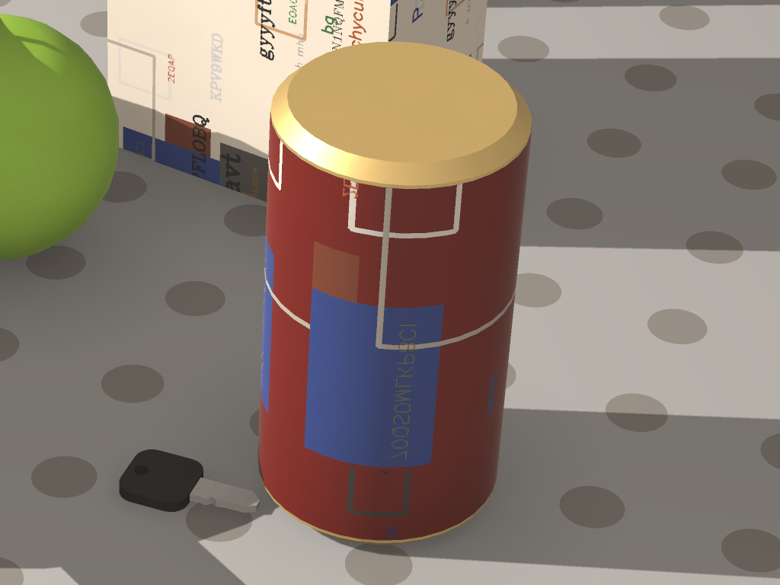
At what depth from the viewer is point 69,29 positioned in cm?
95.1

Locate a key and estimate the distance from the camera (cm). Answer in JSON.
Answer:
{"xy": [178, 484], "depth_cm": 74.9}

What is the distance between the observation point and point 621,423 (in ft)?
2.585

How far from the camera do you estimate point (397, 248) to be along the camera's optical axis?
678 millimetres

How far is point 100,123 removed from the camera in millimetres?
811

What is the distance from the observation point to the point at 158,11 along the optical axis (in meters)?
0.853

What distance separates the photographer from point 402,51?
0.711 metres

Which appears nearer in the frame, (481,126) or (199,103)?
(481,126)

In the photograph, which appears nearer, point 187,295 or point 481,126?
point 481,126

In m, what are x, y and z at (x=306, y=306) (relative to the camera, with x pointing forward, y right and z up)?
(0.698, -0.021, -0.004)

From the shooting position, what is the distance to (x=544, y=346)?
0.816 metres

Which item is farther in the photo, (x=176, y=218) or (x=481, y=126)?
(x=176, y=218)

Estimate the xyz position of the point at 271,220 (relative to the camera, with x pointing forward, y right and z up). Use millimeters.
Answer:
(702, -30, 18)

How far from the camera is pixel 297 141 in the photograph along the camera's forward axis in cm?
67.8

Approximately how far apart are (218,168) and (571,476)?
0.174 metres

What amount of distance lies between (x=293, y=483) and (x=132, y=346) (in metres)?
0.094

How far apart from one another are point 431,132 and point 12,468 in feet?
0.534

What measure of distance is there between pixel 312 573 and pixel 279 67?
0.181 meters
